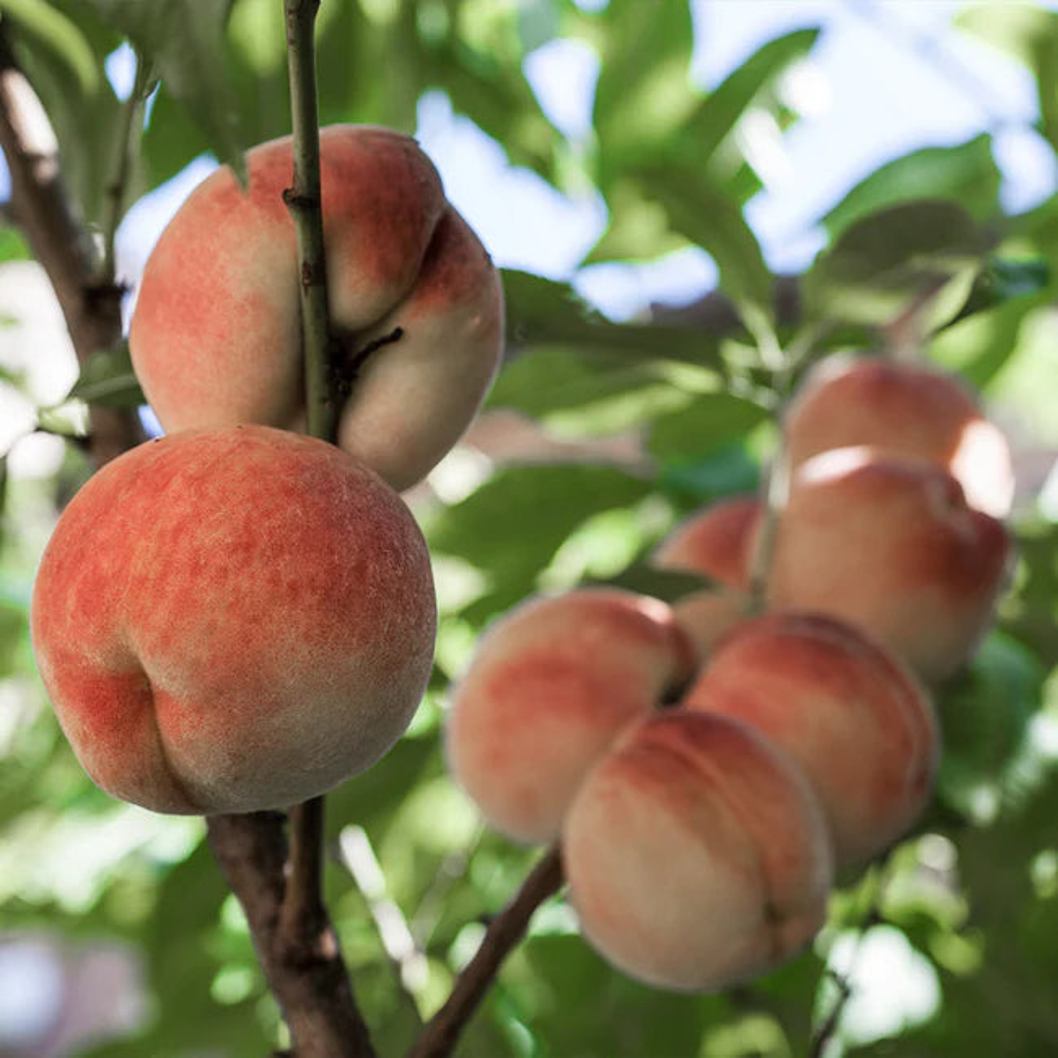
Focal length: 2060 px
Question: Compute the depth of the peach at (231, 619) in camera coordinates. No need to be exact.
Answer: Measured from the camera, the peach at (231, 619) is 37 centimetres away.

Question: Determine whether the peach at (231, 619) is narrower than 10 centimetres.
Answer: Yes

